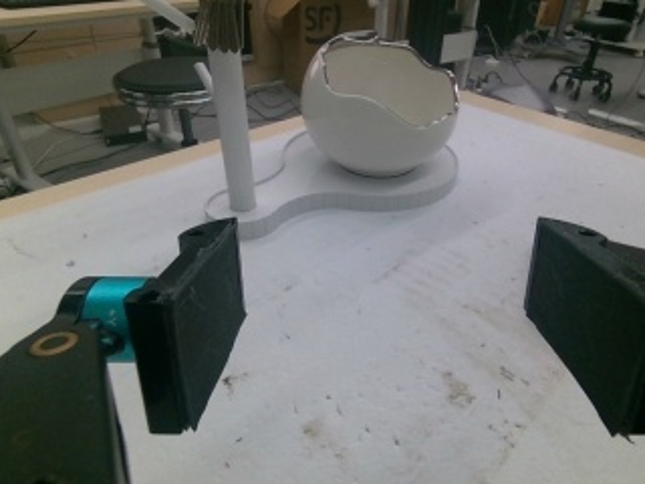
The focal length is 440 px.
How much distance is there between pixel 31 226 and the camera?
343 mm

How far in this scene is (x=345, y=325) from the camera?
10.07 inches

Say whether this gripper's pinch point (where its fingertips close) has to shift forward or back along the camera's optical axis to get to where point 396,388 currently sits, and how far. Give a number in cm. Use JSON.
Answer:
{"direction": "forward", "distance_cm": 10.7}

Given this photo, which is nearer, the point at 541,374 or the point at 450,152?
the point at 541,374

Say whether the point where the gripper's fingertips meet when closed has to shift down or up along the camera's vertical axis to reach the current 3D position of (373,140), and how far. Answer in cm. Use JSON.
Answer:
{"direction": "up", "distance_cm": 8.6}

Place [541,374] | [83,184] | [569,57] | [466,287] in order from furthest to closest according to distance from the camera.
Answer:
1. [569,57]
2. [83,184]
3. [466,287]
4. [541,374]

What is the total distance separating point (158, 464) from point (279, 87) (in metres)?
2.823

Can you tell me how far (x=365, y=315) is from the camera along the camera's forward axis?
0.263m

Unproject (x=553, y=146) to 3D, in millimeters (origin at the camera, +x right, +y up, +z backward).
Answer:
(261, 108, -479)

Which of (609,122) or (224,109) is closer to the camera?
(224,109)

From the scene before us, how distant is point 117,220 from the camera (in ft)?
1.148

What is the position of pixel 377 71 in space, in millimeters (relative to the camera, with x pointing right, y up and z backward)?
(52, 159, -406)

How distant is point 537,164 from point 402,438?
1.141 ft

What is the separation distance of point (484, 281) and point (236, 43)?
216 mm

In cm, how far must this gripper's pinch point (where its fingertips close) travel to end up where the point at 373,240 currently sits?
21.4

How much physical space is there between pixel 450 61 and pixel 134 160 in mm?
1795

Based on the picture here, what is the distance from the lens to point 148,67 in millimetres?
1178

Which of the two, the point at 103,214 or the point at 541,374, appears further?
the point at 103,214

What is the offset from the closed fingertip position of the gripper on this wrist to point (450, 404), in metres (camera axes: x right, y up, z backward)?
(0.047, -0.073, -0.100)

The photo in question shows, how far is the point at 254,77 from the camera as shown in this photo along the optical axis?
280.8cm

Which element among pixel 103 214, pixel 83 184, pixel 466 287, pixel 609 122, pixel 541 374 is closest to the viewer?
pixel 541 374

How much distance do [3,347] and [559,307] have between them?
27.4cm

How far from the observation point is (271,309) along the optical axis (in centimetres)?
26.8

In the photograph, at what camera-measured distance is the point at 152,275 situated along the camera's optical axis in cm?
29.4

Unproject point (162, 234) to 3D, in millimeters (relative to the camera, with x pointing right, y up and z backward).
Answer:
(-119, 5, -332)

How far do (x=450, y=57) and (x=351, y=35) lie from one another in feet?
7.853

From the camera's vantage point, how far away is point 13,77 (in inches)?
59.06
